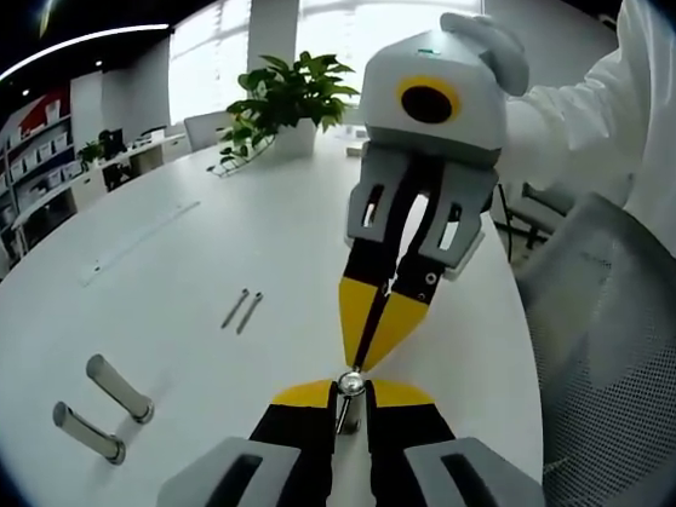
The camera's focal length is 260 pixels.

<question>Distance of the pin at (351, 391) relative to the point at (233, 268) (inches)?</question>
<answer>9.0</answer>
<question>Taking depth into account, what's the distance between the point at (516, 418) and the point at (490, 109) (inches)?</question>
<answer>8.3</answer>
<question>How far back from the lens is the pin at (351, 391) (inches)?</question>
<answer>4.3</answer>
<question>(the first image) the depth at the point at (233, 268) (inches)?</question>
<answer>11.4</answer>
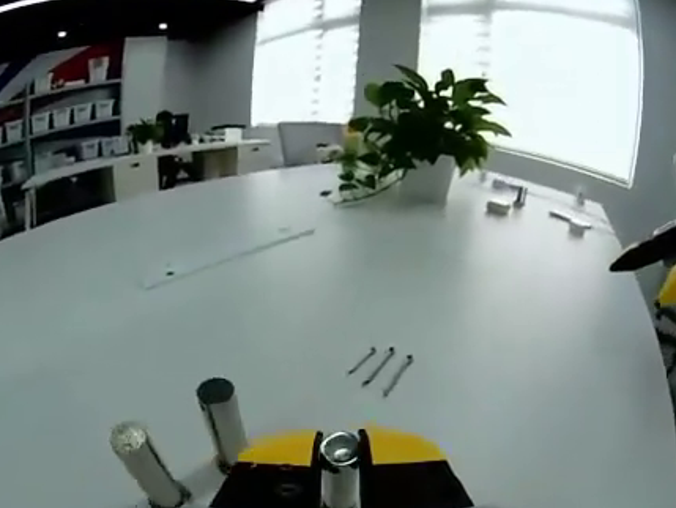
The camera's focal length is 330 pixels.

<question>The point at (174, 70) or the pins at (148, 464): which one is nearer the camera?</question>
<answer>pins at (148, 464)</answer>
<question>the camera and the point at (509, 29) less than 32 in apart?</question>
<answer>nope</answer>
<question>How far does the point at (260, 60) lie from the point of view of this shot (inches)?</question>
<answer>149.7</answer>
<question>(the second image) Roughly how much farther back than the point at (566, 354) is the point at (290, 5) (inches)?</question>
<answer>117.5</answer>
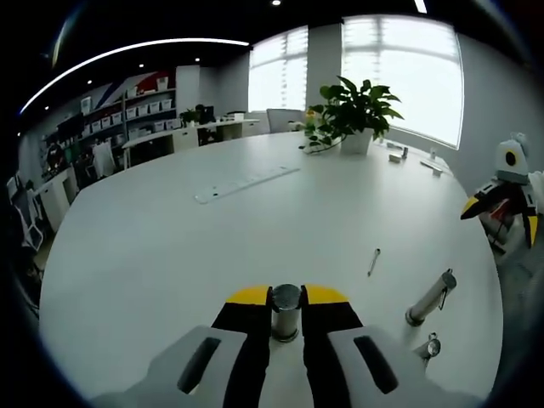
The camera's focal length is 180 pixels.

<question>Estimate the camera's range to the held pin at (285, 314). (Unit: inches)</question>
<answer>3.9</answer>
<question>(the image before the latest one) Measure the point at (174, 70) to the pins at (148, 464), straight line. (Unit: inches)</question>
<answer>234.7</answer>
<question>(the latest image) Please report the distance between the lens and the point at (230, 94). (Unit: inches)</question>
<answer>161.6</answer>
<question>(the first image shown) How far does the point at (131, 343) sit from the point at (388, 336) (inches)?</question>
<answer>9.7</answer>
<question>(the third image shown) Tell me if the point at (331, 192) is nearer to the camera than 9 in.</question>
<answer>nope</answer>
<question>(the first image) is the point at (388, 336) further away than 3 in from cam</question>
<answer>yep</answer>
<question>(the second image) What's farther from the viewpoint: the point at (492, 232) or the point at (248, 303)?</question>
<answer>point at (492, 232)</answer>
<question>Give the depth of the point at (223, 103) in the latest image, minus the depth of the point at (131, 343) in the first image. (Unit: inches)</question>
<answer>167.3</answer>
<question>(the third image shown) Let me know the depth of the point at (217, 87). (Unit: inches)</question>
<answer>172.3</answer>
